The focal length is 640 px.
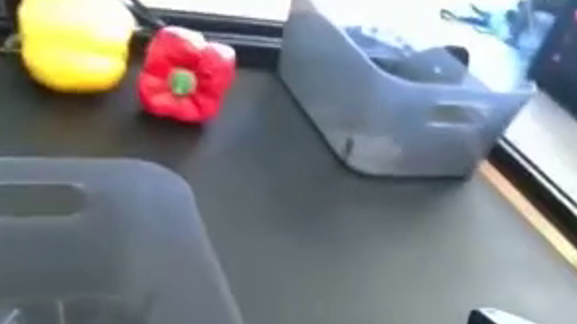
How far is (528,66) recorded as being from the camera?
3.40 meters

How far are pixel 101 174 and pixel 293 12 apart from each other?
0.33 m

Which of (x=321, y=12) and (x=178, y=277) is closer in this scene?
(x=178, y=277)

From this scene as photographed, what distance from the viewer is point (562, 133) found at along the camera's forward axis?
283.0 cm

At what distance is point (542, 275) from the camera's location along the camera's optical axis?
450 millimetres

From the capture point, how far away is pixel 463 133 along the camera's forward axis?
0.50 metres

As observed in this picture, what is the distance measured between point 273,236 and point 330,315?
0.07m

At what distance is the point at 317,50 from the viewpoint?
532mm

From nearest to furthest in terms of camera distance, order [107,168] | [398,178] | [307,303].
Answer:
1. [107,168]
2. [307,303]
3. [398,178]

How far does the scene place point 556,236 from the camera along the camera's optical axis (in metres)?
0.50

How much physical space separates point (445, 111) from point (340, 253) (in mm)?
143

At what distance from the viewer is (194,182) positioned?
43.0 cm

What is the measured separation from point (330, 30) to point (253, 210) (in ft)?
0.55

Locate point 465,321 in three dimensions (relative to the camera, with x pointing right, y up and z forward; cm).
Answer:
(10.3, -9.4, 38.6)

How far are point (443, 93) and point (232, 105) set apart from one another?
16.9cm

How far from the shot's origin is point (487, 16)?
12.205 ft

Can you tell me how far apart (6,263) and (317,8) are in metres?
0.34

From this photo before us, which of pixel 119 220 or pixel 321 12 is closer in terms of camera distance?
pixel 119 220

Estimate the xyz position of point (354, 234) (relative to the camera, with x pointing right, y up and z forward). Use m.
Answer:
(0.042, -0.048, 0.431)

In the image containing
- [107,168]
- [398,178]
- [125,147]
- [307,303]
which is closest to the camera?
[107,168]

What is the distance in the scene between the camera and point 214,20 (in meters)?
0.63

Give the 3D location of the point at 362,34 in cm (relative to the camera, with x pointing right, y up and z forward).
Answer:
(6.2, 10.9, 58.9)

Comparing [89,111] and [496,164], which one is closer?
[89,111]
